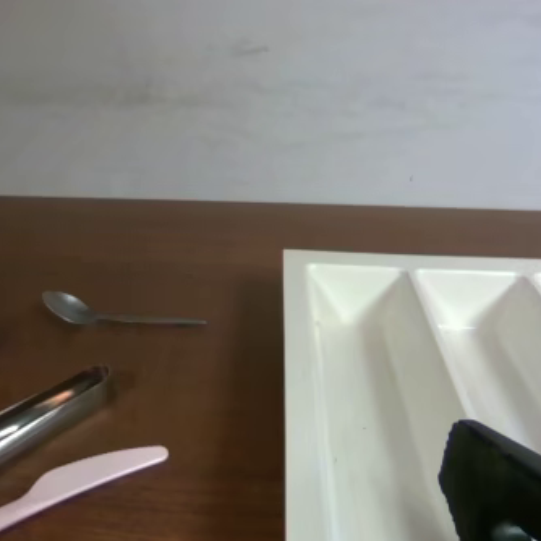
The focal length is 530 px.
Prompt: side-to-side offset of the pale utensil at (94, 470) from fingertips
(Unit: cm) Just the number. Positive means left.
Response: 5.8

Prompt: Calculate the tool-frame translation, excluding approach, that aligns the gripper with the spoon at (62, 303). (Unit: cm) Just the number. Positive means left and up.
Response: (11.0, -14.0)

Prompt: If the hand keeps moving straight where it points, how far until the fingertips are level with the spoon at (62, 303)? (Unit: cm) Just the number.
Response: 29.4

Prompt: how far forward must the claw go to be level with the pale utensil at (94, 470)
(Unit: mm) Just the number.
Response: 144

